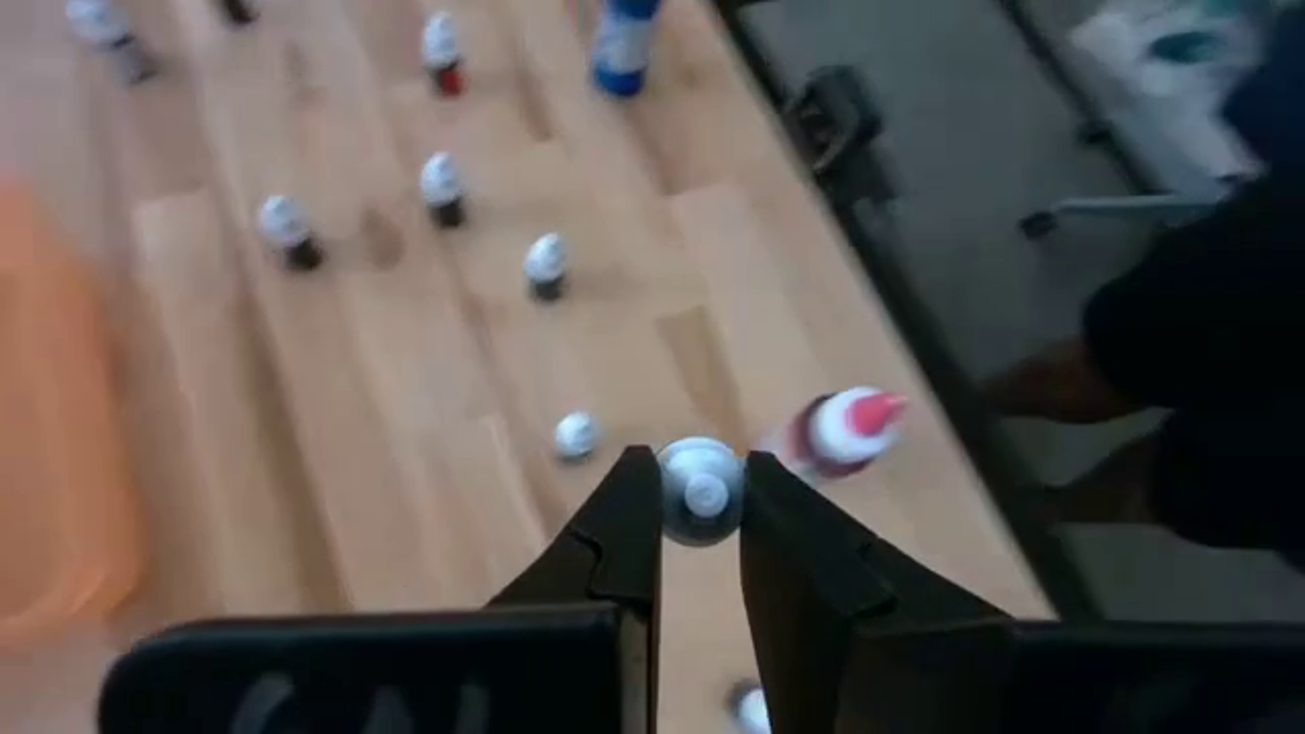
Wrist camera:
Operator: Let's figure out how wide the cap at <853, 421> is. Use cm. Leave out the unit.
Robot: 3.3
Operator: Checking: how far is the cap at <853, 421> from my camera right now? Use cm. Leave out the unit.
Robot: 24.9
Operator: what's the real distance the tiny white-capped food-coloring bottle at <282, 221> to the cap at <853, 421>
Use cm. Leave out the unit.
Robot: 26.7
